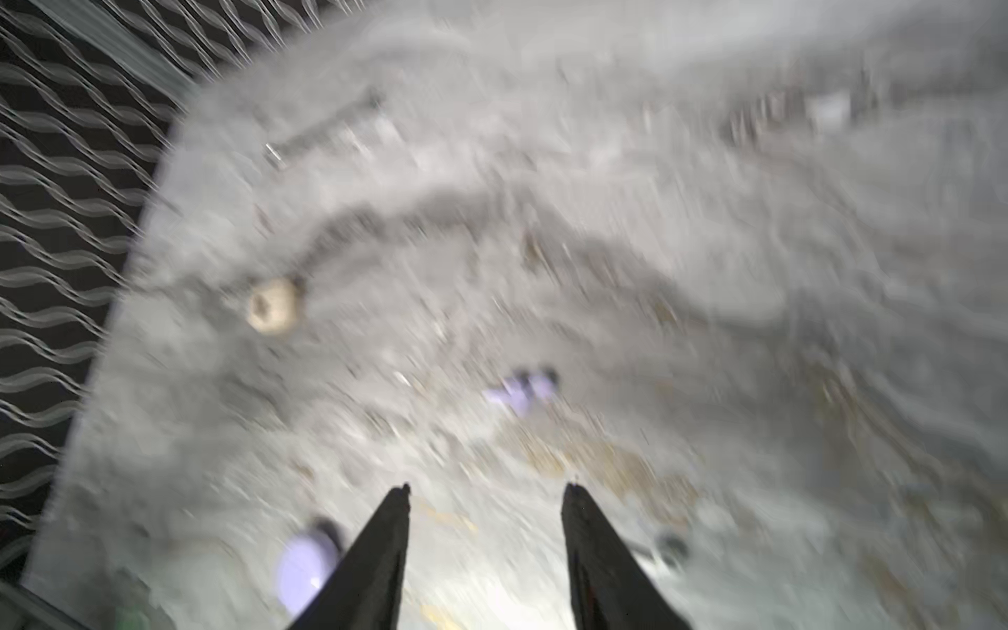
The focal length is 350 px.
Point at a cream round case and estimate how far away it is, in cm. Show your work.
Position in the image: (273, 305)
Edges: (247, 306), (299, 306)
Apparent size = 299 - 247 = 52 px
Physical size ≈ 5.2 cm
Depth = focal length × physical size / apparent size = 350 × 5.2 / 52 = 35.0 cm
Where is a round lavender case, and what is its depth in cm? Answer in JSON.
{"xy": [302, 567], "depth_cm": 25.1}
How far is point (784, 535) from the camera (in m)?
0.171
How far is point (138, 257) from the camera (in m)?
0.524
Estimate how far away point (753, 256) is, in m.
0.208
